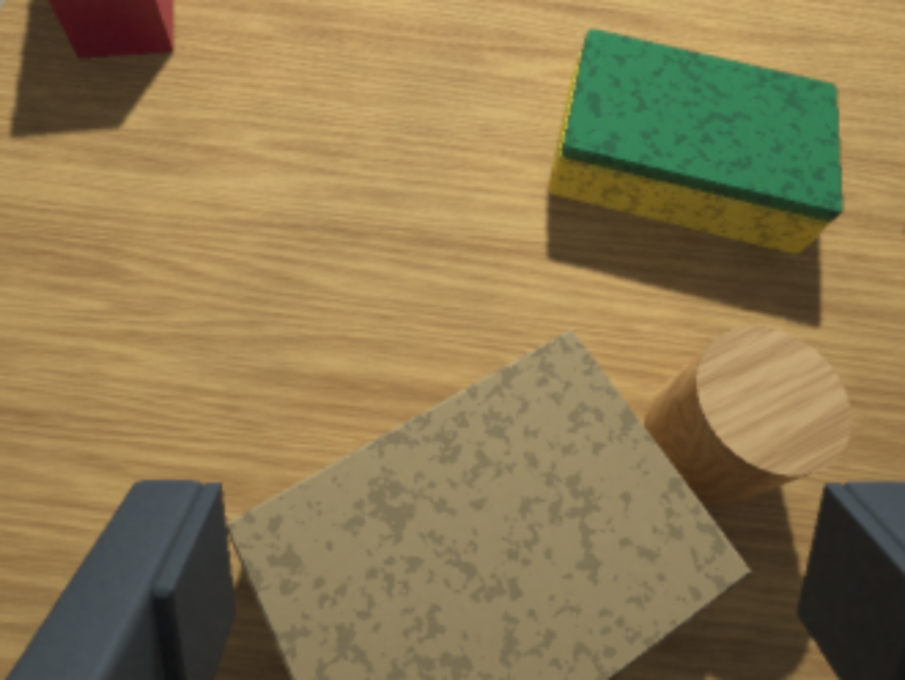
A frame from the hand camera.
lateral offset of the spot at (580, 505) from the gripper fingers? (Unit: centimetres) 2.4 centimetres to the right, more or less.
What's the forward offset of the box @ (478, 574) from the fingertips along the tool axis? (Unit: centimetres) Approx. 4.8 centimetres.
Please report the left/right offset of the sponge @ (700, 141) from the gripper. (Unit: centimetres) Looks like 7.8 centimetres to the right.
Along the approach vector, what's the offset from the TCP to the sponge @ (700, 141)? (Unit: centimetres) Around 15.4 centimetres forward.
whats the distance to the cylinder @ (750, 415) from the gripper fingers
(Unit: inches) 4.1 inches, roughly.
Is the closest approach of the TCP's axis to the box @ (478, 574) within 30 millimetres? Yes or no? no
